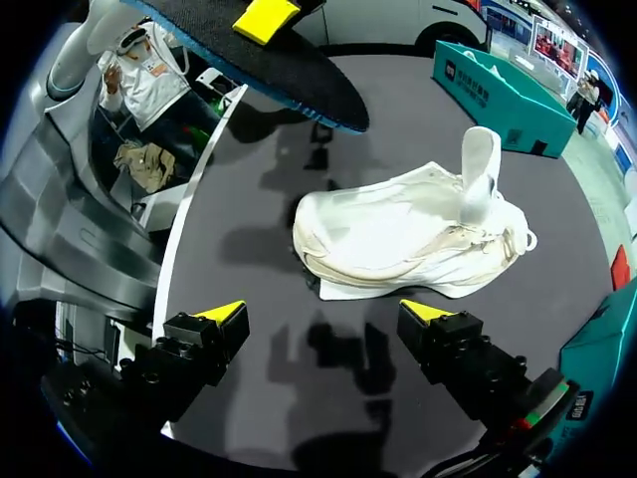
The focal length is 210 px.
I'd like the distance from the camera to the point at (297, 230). about 16.4 cm
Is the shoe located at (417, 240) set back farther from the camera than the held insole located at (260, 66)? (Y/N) Y
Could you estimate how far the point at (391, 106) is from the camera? about 39.9 cm
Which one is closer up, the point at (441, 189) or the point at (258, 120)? the point at (441, 189)
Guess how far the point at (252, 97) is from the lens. about 54.4 cm
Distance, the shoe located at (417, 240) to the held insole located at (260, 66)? about 14.8 cm
